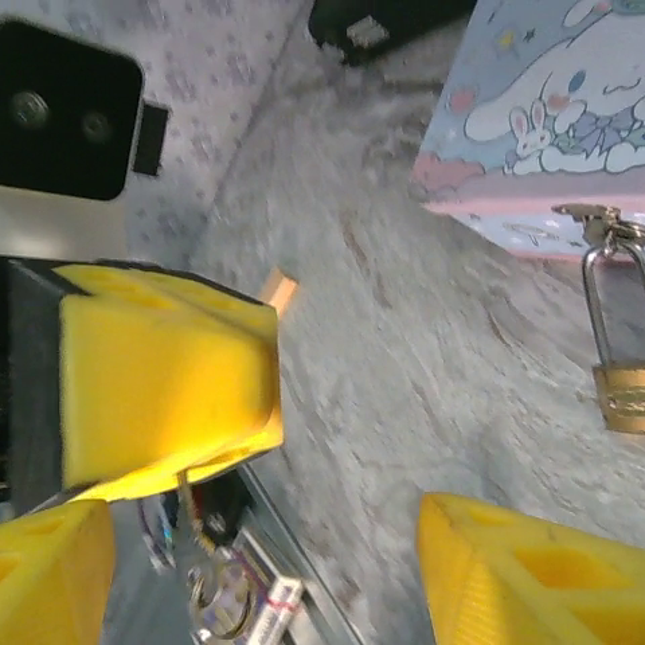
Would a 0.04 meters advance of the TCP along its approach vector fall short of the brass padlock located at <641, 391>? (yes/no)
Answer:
yes
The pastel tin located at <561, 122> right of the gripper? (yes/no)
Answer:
yes
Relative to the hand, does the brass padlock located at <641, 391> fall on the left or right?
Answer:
right
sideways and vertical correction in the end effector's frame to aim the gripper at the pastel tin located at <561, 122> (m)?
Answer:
0.108 meters right, 0.055 meters up
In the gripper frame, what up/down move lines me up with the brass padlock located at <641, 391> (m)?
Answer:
0.034 meters down
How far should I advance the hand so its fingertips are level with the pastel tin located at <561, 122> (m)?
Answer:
0.133 meters
